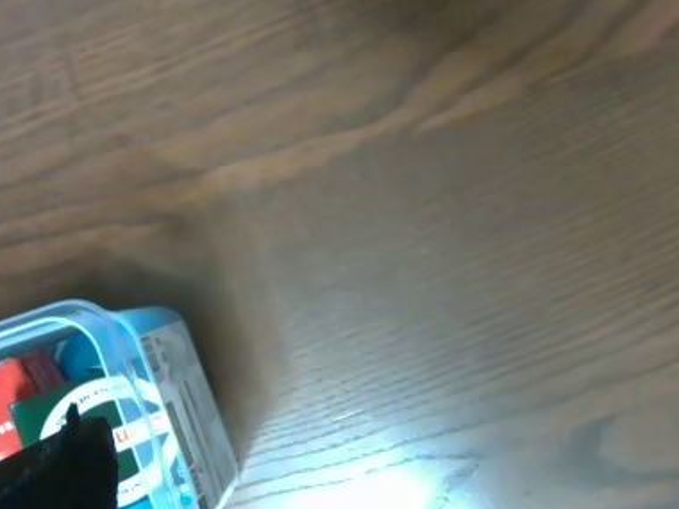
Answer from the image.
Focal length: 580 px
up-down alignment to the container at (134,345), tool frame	Down by 68 mm.
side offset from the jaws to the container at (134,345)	Left by 117 mm.
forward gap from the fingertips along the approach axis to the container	139 mm.
